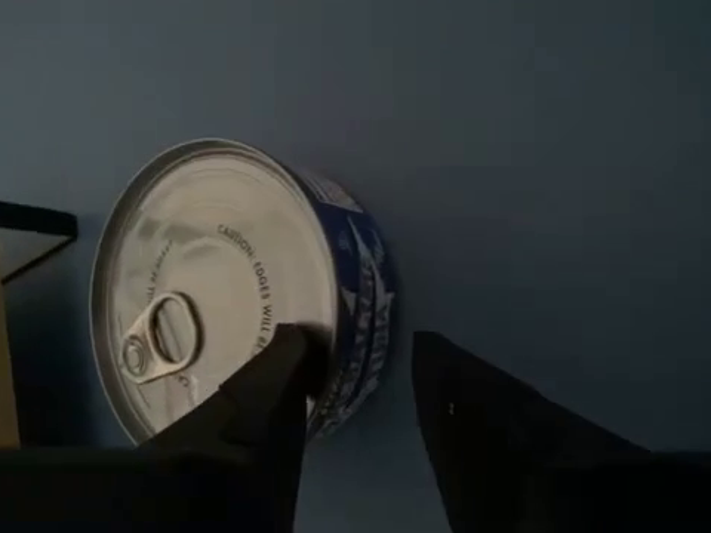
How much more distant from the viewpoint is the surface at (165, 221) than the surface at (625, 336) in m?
0.023 metres.
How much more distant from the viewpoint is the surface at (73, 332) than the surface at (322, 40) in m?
0.054 metres.
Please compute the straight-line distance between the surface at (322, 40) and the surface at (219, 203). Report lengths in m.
0.062 metres.
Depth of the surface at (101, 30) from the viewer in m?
0.193 metres.
